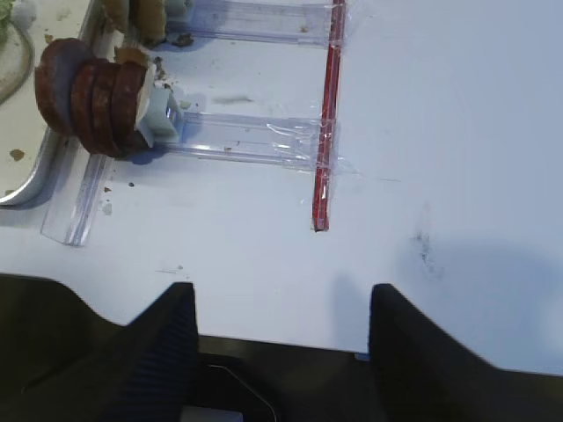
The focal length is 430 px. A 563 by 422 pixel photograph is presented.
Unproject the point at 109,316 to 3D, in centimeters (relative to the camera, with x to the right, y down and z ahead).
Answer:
(-11.3, 7.7, 28.1)

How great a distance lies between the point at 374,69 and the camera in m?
0.34

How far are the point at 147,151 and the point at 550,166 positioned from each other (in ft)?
0.96

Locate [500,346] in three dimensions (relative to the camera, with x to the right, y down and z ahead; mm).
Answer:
(136, 93, 271)

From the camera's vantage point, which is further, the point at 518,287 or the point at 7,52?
the point at 7,52

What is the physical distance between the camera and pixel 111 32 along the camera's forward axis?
354 millimetres

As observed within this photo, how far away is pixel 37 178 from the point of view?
299 millimetres

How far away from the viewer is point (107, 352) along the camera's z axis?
0.271ft

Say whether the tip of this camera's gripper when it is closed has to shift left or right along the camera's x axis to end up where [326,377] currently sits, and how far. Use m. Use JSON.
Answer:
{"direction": "right", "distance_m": 0.027}

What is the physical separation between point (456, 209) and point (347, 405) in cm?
15.0

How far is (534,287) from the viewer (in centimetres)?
28.2

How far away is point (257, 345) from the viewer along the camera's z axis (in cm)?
28.2

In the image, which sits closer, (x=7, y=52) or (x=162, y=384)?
(x=162, y=384)

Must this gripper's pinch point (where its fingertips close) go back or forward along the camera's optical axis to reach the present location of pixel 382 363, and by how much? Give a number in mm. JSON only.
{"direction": "back", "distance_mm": 25}

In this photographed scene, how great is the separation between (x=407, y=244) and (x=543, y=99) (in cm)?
15.9

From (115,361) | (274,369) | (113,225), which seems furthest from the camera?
(113,225)

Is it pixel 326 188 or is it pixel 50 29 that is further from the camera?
pixel 50 29

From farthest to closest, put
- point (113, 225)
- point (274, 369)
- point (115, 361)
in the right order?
1. point (113, 225)
2. point (274, 369)
3. point (115, 361)

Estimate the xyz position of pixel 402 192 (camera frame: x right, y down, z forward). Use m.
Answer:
(0.085, -0.003, 0.307)

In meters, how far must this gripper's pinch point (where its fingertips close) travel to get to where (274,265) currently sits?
0.17

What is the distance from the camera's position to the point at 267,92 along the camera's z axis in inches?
13.27

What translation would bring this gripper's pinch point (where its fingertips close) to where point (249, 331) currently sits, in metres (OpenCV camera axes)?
(-0.022, 0.053, 0.157)

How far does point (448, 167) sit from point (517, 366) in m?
0.14

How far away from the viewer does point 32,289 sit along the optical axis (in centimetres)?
29.0

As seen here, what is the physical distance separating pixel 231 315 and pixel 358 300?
83 mm

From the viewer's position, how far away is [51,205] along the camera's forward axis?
0.31m
